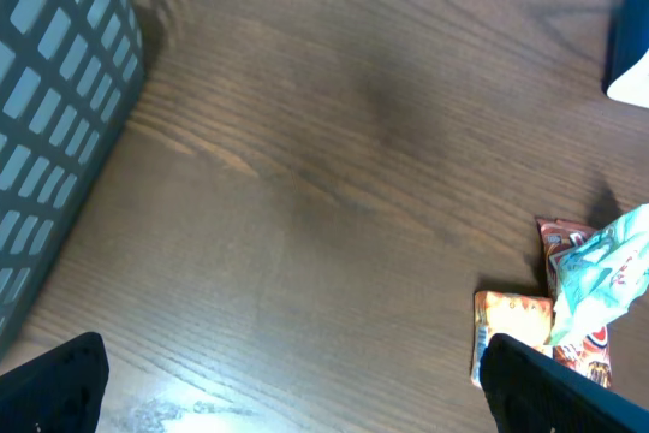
Prompt: How far left or right of the fingertips is the pale green packet in m? Just the number. Use signs: + is right.
Response: 0.236

Prompt: Tool tip moves 0.09m along its heading. Still short of the pale green packet afterwards?
Response: yep

